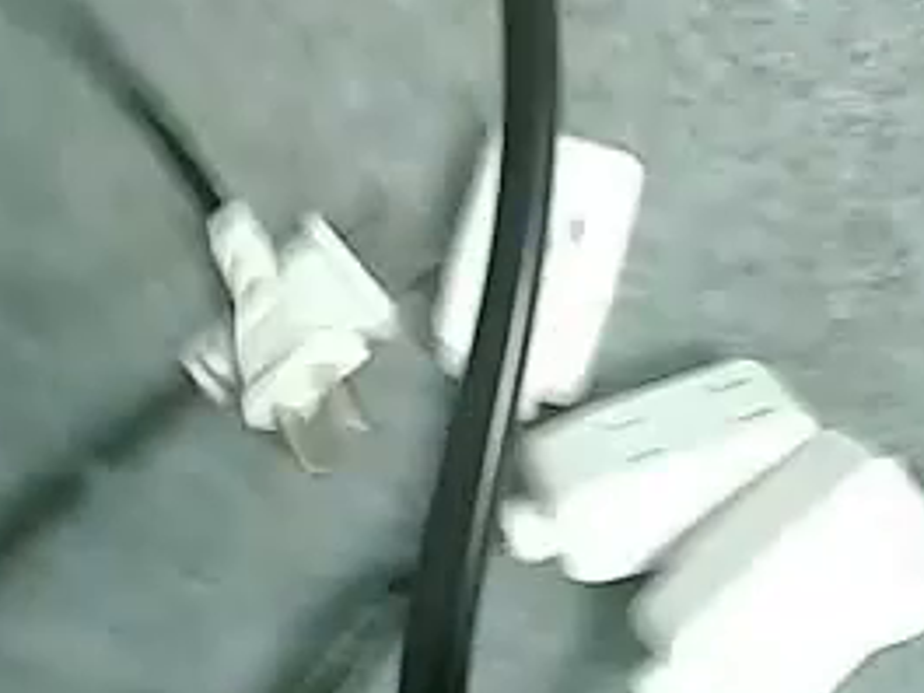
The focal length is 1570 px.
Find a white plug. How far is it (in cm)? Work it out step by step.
Location: (621, 474)
Opposite edges: (628, 392), (680, 537)
Apparent size = √((680 - 628)² + (537 - 392)²) = 154 px
Actual size ≈ 2.7 cm
Distance = focal length · actual size / apparent size = 1570 · 2.7 / 154 = 27.5 cm
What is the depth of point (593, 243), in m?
0.311
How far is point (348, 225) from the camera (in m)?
0.313
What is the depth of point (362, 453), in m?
0.299
